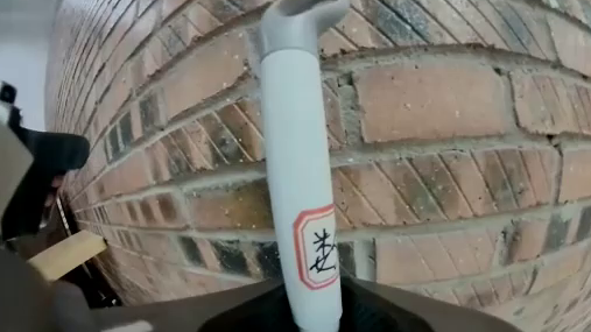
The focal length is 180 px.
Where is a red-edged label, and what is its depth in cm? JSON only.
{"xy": [315, 245], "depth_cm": 6.5}
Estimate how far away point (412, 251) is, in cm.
12.6
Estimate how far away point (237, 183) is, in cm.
14.1
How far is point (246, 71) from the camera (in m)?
0.111
